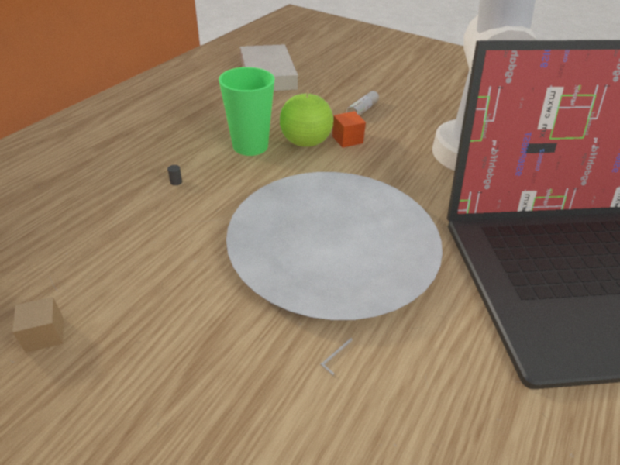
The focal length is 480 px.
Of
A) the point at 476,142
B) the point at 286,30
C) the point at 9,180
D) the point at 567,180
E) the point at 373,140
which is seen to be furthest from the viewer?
the point at 286,30

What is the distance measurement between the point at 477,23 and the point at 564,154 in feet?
0.650

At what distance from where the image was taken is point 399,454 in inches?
15.19

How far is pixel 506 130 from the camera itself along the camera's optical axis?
0.535 meters

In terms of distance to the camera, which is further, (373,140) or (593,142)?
(373,140)

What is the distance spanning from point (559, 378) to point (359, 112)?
0.493 m

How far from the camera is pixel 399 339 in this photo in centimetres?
46.7

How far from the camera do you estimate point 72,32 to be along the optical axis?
1.077m

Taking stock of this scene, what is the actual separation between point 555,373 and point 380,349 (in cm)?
15.5

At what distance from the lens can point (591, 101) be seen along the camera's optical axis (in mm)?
530

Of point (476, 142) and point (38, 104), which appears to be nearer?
point (476, 142)

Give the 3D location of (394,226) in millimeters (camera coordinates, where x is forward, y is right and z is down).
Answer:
(579, 102, -7)

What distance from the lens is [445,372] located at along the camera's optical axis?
0.443m

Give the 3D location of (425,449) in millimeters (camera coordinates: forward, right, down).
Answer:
(390, 93, 175)

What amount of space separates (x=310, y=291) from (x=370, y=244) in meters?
0.105

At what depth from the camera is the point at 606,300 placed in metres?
0.498

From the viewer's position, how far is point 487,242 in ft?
1.828

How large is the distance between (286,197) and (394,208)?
13.6 cm

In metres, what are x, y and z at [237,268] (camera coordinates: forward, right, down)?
(0.506, -0.076, 0.038)

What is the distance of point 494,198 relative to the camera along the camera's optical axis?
576 millimetres

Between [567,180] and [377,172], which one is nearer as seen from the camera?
[567,180]

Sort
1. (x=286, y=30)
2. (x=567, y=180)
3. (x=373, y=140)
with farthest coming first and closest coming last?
(x=286, y=30) → (x=373, y=140) → (x=567, y=180)

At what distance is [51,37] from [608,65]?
1.049 metres
